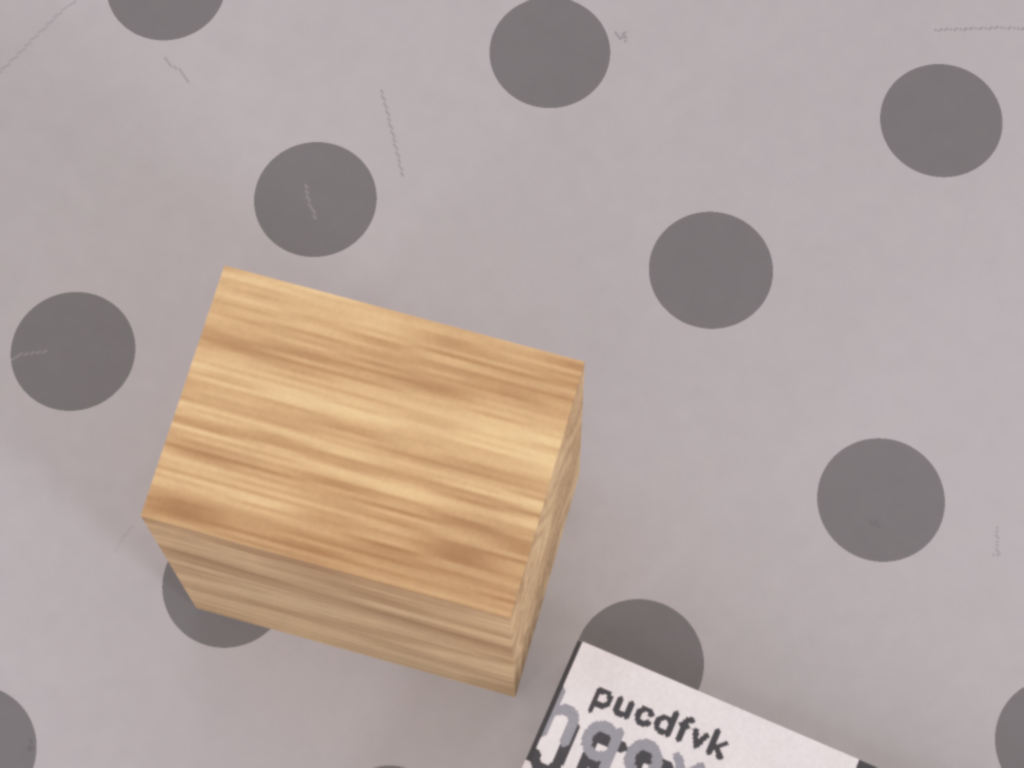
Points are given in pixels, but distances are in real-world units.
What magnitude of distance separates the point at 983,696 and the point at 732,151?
0.12 m

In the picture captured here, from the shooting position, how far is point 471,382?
42.7 cm

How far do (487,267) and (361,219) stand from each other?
0.03m

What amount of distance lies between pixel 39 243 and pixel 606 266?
110 millimetres

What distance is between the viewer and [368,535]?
42.0cm

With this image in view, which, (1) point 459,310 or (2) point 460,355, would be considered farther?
(1) point 459,310

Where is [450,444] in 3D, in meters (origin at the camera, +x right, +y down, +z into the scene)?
(-0.010, 0.010, 0.424)

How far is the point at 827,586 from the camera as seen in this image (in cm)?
48.8

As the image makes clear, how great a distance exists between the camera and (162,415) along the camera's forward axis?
0.50m

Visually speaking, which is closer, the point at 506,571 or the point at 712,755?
the point at 506,571

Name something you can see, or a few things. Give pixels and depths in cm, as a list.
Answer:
- block (369, 479): 42.3 cm

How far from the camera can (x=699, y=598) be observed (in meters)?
0.49

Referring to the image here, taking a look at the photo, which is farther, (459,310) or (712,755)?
(459,310)

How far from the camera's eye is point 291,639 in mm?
487

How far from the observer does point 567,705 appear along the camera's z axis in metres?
0.47

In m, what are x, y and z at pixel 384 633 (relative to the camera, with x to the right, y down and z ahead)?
(-0.022, 0.043, 0.459)

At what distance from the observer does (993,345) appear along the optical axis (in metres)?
0.50

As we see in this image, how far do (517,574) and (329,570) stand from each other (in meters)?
0.03
